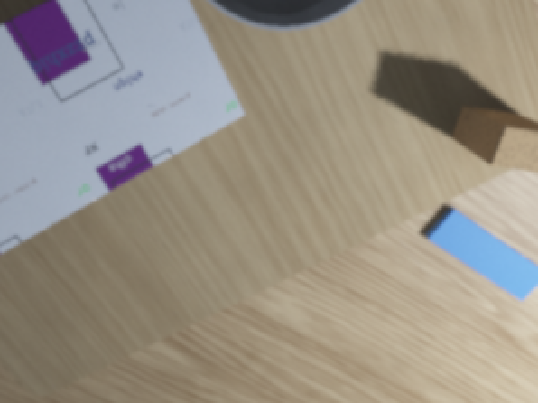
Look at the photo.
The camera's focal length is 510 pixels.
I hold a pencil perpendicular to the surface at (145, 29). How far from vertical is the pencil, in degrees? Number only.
21
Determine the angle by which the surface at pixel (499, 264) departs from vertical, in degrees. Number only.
90
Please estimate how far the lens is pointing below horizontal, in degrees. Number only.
70
